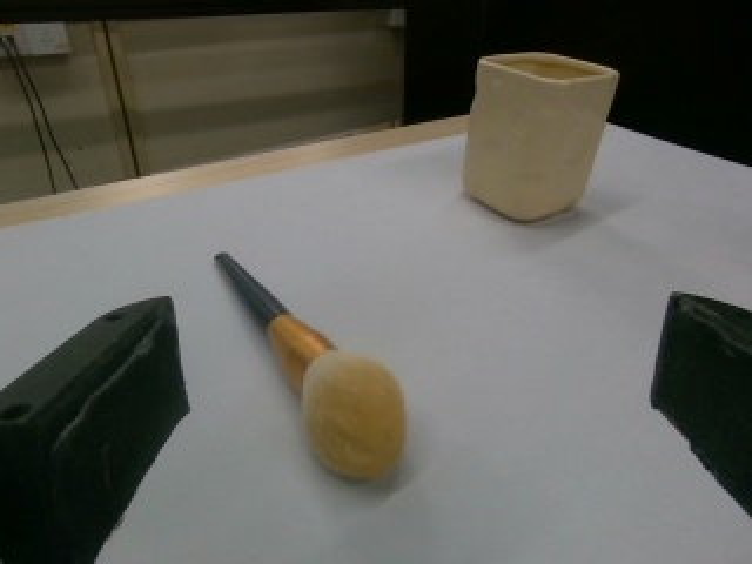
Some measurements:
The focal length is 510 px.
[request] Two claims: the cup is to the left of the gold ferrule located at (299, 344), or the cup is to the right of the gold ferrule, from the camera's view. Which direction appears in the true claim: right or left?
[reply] right
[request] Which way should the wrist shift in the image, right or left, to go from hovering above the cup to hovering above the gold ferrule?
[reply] left
